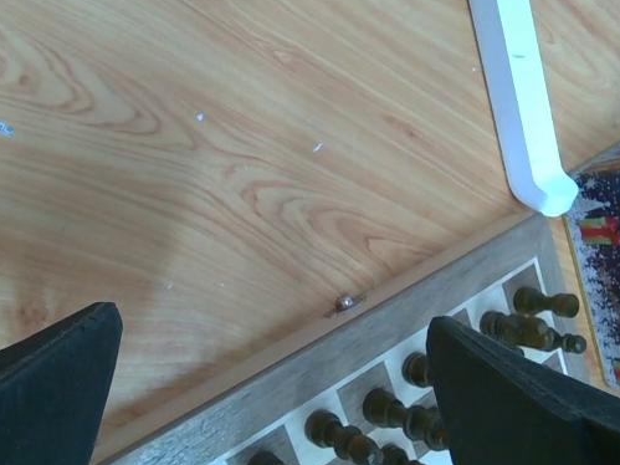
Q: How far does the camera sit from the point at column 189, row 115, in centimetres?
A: 24.3 cm
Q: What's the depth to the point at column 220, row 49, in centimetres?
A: 25.1 cm
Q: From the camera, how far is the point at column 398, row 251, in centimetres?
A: 30.6 cm
